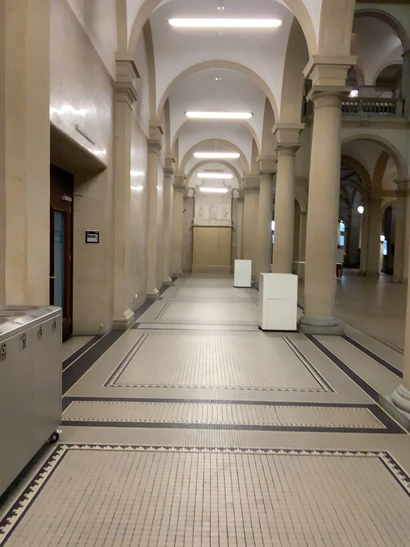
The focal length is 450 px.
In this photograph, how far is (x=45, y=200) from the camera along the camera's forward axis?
380 cm

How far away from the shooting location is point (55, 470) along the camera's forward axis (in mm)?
2969

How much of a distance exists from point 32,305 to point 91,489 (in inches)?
55.2

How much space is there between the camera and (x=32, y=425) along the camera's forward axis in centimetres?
290

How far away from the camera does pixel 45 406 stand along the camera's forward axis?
10.7ft

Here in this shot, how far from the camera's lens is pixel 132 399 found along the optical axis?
14.4ft

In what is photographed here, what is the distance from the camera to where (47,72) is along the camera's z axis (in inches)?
157

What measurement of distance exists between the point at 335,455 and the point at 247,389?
1.53 meters

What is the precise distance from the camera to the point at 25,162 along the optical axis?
146 inches

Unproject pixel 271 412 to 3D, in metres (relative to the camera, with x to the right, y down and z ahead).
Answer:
(0.59, 1.27, 4.12)

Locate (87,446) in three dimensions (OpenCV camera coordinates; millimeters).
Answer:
(-869, 1282, 3336)

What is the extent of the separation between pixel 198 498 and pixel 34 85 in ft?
11.2

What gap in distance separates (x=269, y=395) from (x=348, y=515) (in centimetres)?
201

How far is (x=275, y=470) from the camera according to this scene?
3043mm

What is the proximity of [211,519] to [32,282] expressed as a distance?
7.81ft

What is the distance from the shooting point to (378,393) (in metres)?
4.57

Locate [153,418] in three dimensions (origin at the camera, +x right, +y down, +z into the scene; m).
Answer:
(-0.45, 1.27, 3.92)
